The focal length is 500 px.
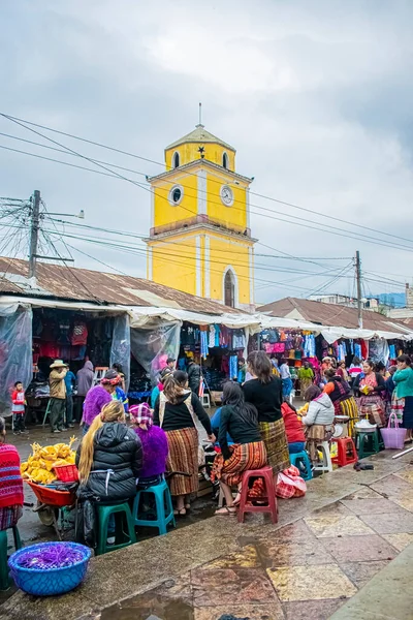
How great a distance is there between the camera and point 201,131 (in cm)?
3080

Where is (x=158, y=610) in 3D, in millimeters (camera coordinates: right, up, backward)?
(-315, -1968, -3283)

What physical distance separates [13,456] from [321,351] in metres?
17.6

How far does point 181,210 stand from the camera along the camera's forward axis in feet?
95.8

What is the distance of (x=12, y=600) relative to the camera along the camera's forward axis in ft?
11.0

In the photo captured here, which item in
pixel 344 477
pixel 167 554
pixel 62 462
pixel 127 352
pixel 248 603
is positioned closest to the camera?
pixel 248 603

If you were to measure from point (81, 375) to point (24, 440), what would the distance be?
2.54m

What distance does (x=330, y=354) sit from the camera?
20391 mm

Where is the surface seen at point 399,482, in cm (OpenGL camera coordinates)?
(245, -219, -637)

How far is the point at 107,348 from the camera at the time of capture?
1350cm

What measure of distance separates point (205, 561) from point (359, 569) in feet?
3.91

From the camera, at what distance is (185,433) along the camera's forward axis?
5.45 meters

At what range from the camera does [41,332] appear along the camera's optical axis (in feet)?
41.2

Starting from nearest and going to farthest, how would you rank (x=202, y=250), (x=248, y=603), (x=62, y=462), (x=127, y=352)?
(x=248, y=603)
(x=62, y=462)
(x=127, y=352)
(x=202, y=250)

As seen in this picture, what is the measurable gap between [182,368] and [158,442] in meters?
10.3

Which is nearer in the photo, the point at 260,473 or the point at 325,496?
the point at 260,473

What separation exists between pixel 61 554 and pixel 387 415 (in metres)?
7.04

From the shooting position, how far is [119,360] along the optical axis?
12516 mm

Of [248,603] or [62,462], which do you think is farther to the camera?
[62,462]

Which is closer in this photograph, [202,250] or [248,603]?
[248,603]

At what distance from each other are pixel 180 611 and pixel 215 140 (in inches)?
1148

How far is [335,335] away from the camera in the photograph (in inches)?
722

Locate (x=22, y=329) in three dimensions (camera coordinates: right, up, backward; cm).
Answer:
(-388, -40, -1052)
